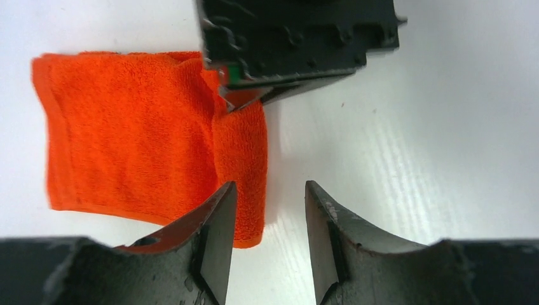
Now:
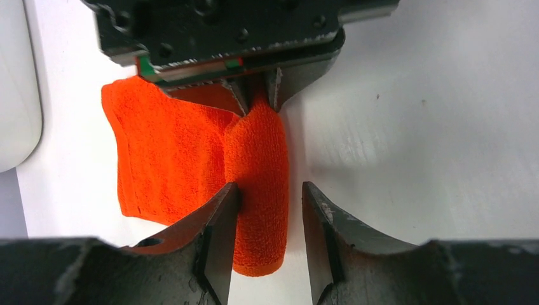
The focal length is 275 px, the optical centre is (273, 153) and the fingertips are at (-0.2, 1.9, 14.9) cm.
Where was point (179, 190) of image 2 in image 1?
[143, 177]
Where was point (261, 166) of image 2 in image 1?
[255, 152]
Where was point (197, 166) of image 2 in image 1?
[170, 153]
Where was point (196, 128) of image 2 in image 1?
[172, 116]
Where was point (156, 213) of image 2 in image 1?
[107, 203]
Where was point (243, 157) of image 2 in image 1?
[239, 144]
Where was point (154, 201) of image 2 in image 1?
[106, 190]
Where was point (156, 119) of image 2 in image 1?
[115, 103]
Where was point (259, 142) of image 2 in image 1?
[253, 132]
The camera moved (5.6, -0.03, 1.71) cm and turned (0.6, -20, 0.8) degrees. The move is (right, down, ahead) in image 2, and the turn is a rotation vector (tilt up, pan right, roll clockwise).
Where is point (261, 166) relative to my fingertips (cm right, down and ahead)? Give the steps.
Match in image 1: (255, 152)
Lens distortion: small
Corrected for the turn = (255, 152) rotated by (-0.6, 20, -0.8) degrees = (353, 154)
Parallax in x = 353 - 261 = 92 px
Pixels from centre = 353 - 273 = 80 px
Depth = (focal length · move right - pixels from centre · move ahead) / parallax = (275 · 5.6 - 80 · 1.71) / 92 = (1540 - 136.8) / 92 = 1403.2 / 92 = 15.3 cm
Right of the camera = (x - centre x) · depth / focal length = (261 - 273) · 15.3 / 275 = -0.7 cm
Down from the camera = (y - centre y) · depth / focal length = (166 - 153) · 15.3 / 275 = 0.7 cm
From the fingertips = (right, down, depth) - fingertips = (-0.7, 0.7, 15.3) - (-0.2, 1.9, 14.9) = (-0.5, -1.2, 0.4) cm
Is that point where the fingertips would close? maybe
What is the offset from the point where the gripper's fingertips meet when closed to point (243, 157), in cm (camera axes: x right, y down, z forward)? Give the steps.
Match in image 1: (239, 144)
Lens distortion: small
Corrected for the turn = (239, 144) rotated by (-0.6, 20, -0.8) degrees = (336, 147)
Parallax in x = 336 - 243 = 93 px
Pixels from centre = 336 - 273 = 63 px
Depth = (focal length · move right - pixels from centre · move ahead) / parallax = (275 · 5.6 - 63 · 1.71) / 93 = (1540 - 107.73) / 93 = 1432.27 / 93 = 15.4 cm
Right of the camera = (x - centre x) · depth / focal length = (243 - 273) · 15.4 / 275 = -1.7 cm
Down from the camera = (y - centre y) · depth / focal length = (157 - 153) · 15.4 / 275 = 0.2 cm
From the fingertips = (right, down, depth) - fingertips = (-1.7, 0.2, 15.4) - (-0.2, 1.9, 14.9) = (-1.5, -1.7, 0.5) cm
Is that point where the fingertips would close? no
